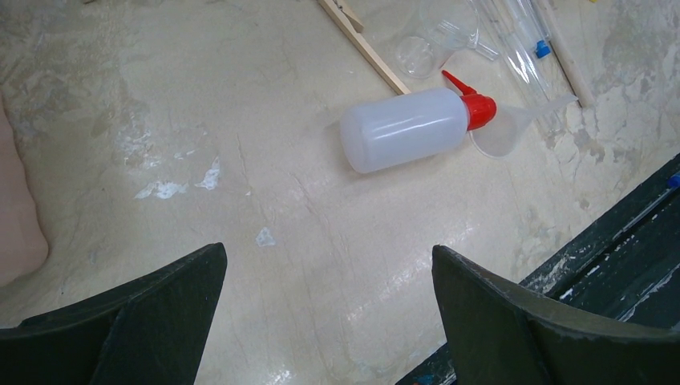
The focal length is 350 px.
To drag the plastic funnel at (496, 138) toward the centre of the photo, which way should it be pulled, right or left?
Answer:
left
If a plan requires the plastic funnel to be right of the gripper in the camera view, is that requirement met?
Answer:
yes
